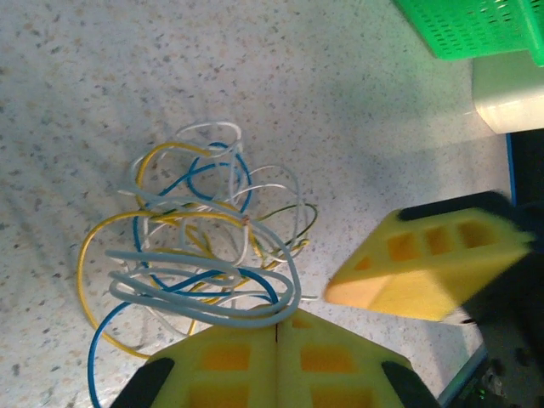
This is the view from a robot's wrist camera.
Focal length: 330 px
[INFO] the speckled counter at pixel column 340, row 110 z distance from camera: 25.4 cm
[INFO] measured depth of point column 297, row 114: 22.4 cm
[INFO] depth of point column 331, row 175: 24.5 cm
